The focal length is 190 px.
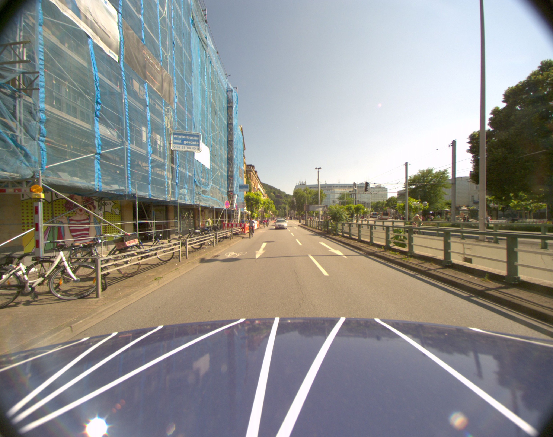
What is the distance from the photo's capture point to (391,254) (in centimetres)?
819

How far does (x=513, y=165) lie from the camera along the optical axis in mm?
17318

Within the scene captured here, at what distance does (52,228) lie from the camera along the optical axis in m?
6.29

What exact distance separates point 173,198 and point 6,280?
817 centimetres

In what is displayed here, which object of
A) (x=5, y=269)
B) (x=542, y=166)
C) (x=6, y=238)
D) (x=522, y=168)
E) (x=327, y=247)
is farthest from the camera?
(x=522, y=168)

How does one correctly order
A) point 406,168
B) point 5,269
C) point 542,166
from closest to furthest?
1. point 5,269
2. point 542,166
3. point 406,168

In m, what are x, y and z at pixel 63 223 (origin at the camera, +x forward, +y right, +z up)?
(7.44, -8.20, -0.09)

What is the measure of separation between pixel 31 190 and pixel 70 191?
87cm

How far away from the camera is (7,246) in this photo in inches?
227

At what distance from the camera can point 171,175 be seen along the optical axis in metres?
11.1

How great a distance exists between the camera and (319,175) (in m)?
43.6

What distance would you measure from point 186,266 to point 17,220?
517 centimetres

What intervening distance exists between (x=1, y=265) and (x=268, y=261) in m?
6.29

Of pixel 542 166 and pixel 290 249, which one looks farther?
pixel 542 166

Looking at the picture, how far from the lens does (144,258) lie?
5.43 meters

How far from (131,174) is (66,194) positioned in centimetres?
253

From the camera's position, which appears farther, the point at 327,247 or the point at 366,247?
the point at 327,247

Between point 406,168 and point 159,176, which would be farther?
point 406,168

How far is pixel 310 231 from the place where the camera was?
2449cm

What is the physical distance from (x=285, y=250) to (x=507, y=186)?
80.9ft

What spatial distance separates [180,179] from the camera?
13.9 m

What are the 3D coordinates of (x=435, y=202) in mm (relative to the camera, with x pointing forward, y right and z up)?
(54082, 43872, 4989)

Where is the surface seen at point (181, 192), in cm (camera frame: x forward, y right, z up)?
(1268, -626, 181)
